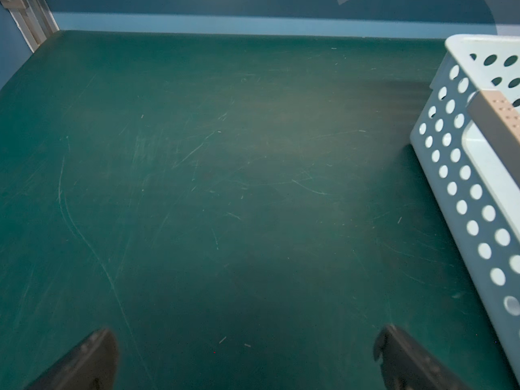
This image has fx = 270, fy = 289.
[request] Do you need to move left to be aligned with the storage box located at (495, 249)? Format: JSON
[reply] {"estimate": false}
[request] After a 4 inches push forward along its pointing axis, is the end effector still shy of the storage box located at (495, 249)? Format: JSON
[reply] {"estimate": false}
